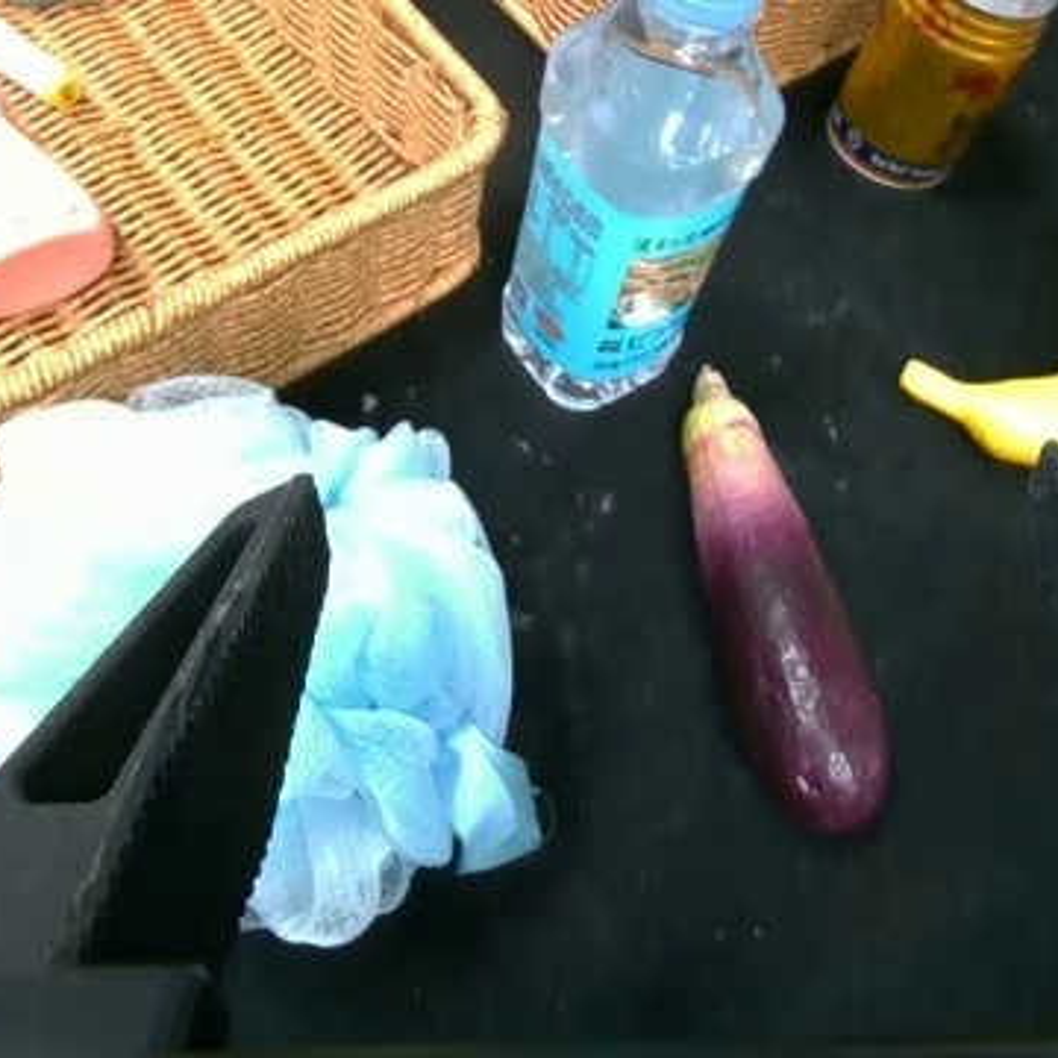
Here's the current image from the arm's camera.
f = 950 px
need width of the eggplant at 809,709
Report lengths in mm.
~38mm
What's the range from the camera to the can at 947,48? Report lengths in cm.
~38.4cm
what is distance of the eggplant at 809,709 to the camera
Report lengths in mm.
~284mm
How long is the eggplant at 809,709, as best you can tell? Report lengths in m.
~0.166m
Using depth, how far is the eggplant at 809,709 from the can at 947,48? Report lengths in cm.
~28.0cm
